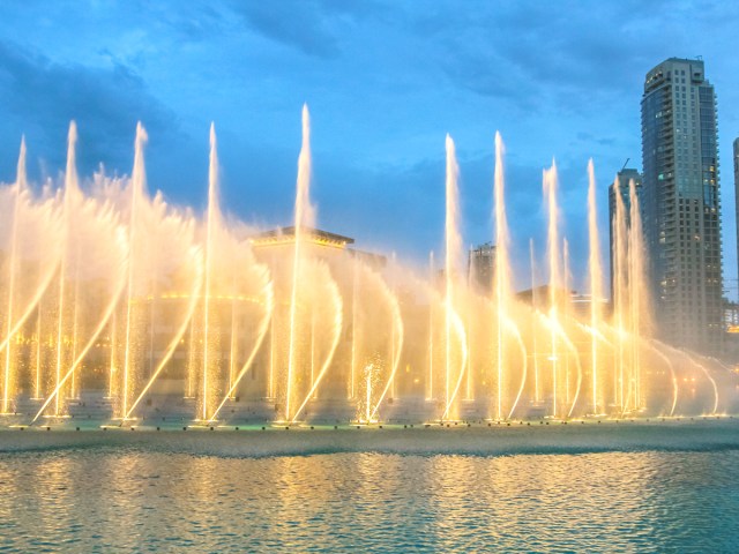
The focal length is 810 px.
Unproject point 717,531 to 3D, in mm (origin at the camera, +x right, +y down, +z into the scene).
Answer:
(6306, 4612, 14641)

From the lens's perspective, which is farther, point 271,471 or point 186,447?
point 186,447

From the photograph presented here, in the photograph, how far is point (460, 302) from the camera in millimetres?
64125

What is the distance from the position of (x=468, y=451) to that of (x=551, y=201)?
21.7 metres

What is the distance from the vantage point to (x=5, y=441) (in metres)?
27.2

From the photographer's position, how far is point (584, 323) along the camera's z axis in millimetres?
63312

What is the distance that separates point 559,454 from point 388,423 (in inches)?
428

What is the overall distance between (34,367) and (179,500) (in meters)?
58.5

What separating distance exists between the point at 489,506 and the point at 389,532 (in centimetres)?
331

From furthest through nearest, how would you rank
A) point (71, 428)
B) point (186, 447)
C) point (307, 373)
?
1. point (307, 373)
2. point (71, 428)
3. point (186, 447)

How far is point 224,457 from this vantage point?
76.9ft

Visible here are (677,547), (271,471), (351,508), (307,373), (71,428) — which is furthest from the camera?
(307,373)

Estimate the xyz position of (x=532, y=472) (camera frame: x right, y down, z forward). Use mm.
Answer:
(4305, 5157, 21297)

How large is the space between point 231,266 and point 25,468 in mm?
49485

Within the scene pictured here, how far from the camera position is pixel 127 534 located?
13828 mm

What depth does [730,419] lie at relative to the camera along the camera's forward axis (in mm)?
41781

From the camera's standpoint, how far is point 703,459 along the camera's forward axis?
24531 mm

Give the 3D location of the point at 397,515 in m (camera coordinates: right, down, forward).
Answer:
(0.55, 4.60, 15.59)

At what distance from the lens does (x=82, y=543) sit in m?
13.3

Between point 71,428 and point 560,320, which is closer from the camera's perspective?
point 71,428

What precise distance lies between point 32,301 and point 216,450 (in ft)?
116

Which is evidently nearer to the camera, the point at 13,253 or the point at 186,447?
the point at 186,447

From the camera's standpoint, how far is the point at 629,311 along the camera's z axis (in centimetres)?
5331
